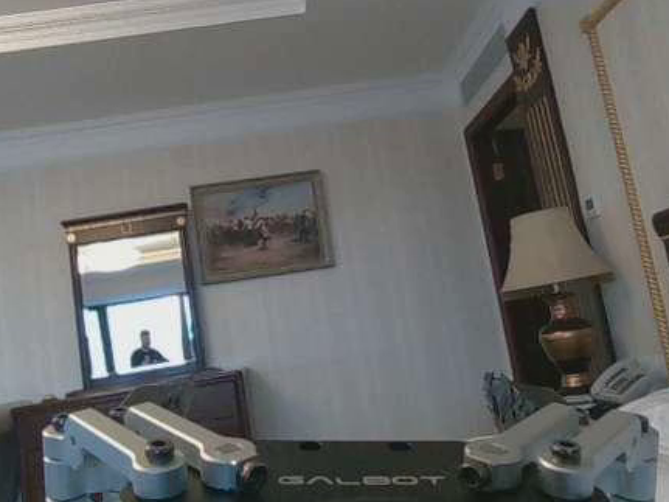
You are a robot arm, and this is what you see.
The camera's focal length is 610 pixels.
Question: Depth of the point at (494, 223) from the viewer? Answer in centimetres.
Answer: 370.7 centimetres

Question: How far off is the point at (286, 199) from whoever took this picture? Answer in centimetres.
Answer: 374.6 centimetres

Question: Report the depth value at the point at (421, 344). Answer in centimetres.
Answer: 369.0 centimetres

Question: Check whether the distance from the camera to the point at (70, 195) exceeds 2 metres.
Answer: yep

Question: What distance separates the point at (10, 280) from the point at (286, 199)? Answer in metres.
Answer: 1.715 metres

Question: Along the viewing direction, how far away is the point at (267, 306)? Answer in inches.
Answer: 143.3 inches

